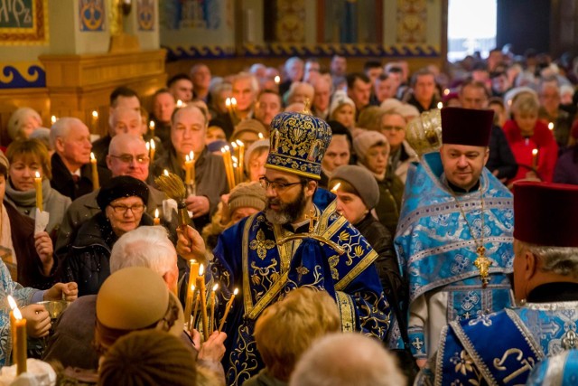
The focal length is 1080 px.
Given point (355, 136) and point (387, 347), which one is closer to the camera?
point (387, 347)

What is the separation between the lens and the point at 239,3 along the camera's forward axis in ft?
71.2

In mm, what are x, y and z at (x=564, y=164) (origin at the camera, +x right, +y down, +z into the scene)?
(2110, -215, 8250)

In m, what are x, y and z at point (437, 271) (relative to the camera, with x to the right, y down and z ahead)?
(0.70, 0.37, 5.10)

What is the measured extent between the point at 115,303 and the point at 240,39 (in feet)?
62.0

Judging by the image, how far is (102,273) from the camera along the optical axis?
515 cm

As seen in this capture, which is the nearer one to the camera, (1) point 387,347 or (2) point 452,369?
(2) point 452,369

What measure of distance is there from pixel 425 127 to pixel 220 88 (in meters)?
7.37

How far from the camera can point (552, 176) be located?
29.0 ft

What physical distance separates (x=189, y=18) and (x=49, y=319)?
1627cm

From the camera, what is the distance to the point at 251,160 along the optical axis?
7.02 meters

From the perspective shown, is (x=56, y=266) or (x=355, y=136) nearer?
(x=56, y=266)

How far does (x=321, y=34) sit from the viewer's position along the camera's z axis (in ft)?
74.9

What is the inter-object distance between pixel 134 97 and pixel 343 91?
367 centimetres

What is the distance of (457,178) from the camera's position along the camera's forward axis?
5.17 meters

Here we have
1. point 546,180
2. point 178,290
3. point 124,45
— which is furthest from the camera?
point 124,45

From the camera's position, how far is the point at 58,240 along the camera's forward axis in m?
5.84

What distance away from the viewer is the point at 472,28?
32.4 meters

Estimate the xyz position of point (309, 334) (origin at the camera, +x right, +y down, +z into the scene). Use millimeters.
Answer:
(63, 438, 3318)

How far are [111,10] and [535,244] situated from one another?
1002 cm

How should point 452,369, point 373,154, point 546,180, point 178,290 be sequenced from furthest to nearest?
point 546,180 → point 373,154 → point 178,290 → point 452,369

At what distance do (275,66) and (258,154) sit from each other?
1555 cm

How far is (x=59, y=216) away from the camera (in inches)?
252
